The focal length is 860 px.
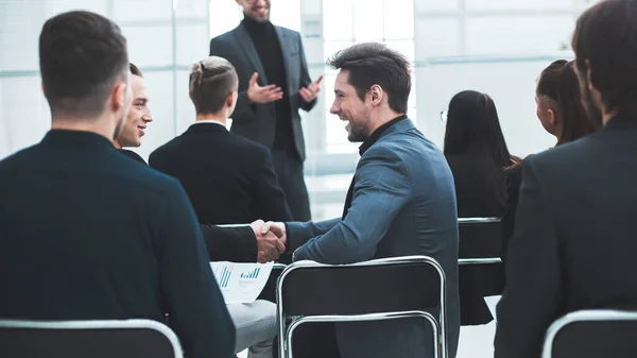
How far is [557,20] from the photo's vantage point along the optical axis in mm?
5930

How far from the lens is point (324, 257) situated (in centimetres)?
218

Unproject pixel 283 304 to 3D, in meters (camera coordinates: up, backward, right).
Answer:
(-0.31, -2.15, -0.09)

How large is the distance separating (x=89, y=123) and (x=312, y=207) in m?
4.66

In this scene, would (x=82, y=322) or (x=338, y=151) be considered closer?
(x=82, y=322)

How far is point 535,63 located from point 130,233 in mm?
5029

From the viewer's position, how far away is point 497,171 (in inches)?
126

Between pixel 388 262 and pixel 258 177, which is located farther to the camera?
pixel 258 177

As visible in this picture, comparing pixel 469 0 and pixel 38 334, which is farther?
pixel 469 0

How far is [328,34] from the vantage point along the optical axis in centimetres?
593

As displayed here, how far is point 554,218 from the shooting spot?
4.21 feet

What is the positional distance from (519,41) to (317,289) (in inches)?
167

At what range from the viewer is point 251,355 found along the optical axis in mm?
2912

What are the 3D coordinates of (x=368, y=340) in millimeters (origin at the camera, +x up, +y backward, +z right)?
(-423, -2254, 132)

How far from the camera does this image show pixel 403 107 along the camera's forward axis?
8.52 ft

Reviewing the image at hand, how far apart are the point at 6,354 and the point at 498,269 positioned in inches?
74.2

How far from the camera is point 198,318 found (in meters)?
1.38

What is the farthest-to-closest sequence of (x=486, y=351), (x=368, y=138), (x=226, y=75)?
(x=486, y=351) → (x=226, y=75) → (x=368, y=138)

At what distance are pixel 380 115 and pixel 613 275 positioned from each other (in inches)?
54.0

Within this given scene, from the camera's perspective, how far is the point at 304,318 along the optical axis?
214cm

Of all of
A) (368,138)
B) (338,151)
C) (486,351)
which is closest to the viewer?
(368,138)

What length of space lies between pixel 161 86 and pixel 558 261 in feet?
16.2

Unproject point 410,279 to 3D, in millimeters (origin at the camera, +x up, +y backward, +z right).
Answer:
(-248, -2117, 226)
